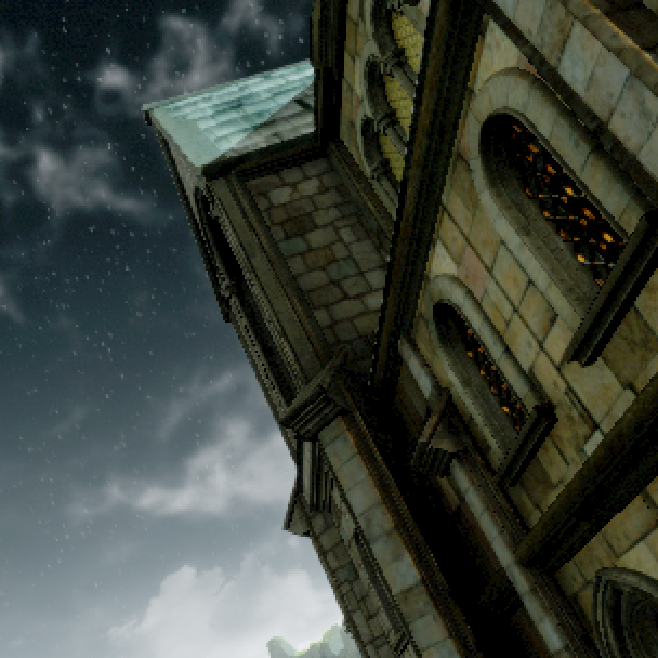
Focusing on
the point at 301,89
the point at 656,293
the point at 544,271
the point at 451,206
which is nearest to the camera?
the point at 656,293

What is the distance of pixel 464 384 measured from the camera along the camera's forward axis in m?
8.22

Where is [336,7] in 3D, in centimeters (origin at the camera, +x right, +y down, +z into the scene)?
(-2, -477, 1214)

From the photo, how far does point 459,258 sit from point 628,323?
2.43m

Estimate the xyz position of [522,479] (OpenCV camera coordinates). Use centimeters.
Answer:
(205, 169, 761)

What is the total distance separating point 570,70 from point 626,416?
7.71ft

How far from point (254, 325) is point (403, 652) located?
7769mm

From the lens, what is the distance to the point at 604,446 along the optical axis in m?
5.66

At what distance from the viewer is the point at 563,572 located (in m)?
7.22

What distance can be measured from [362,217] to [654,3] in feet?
29.1

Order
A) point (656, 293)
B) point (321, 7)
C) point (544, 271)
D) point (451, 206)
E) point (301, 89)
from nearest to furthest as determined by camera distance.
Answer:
point (656, 293) → point (544, 271) → point (451, 206) → point (321, 7) → point (301, 89)

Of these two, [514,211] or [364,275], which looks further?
[364,275]

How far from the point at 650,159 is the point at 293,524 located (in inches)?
420

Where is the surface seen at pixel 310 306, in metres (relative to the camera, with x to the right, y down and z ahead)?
(-0.39, -0.27, 12.16)

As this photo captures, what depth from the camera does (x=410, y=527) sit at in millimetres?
9295

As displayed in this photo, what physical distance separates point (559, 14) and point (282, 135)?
35.5 ft

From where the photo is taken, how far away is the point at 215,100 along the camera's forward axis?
1789cm

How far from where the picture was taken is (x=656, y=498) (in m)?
5.61

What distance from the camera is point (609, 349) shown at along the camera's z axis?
5.79 metres

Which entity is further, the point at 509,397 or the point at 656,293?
the point at 509,397

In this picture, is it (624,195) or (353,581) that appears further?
(353,581)

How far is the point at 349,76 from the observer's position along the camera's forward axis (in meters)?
12.8

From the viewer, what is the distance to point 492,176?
672 cm
